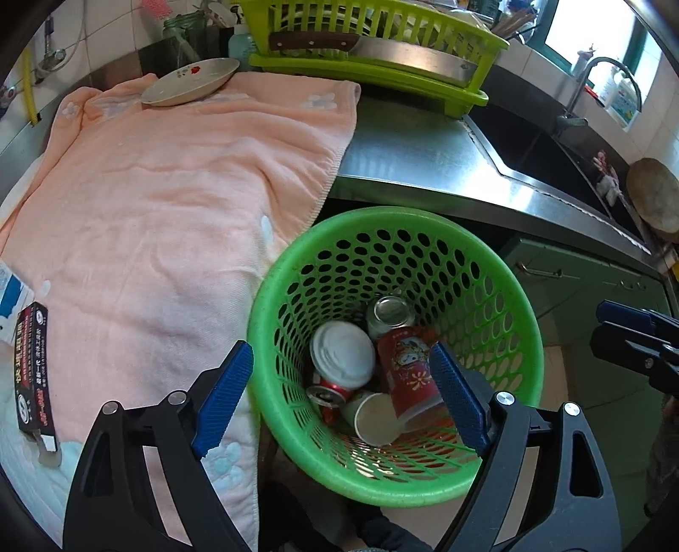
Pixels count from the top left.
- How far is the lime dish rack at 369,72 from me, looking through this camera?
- 11.6 inches.
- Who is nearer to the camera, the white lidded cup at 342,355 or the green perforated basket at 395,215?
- The green perforated basket.
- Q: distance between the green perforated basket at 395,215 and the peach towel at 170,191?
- 8.6 inches.
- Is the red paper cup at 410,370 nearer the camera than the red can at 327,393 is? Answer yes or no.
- Yes.
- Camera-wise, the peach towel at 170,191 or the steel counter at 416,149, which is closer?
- The peach towel.
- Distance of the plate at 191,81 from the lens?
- 12.4 inches.
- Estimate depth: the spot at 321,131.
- 9.4 inches.
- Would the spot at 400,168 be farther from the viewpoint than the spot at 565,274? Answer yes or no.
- No.
